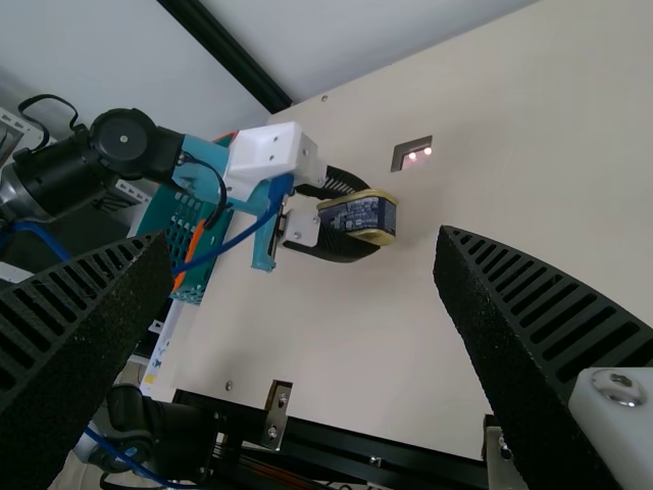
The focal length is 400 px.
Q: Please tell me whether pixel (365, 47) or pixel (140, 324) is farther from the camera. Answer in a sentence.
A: Between pixel (365, 47) and pixel (140, 324), the more distant from the lens is pixel (365, 47).
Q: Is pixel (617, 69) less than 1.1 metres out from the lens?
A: Yes
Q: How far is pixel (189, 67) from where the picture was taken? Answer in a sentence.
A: From the lens, pixel (189, 67) is about 0.901 metres away.
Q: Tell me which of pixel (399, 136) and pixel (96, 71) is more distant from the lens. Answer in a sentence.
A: Between pixel (399, 136) and pixel (96, 71), the more distant from the lens is pixel (96, 71).
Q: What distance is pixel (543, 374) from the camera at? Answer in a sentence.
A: In camera coordinates, pixel (543, 374) has a depth of 0.068 metres.
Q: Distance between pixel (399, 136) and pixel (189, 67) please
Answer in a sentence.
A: Going straight from pixel (399, 136) to pixel (189, 67) covers 0.563 metres.
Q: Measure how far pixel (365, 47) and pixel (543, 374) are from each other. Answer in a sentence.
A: Measured in 3D, the distance from pixel (365, 47) to pixel (543, 374) is 0.788 metres.
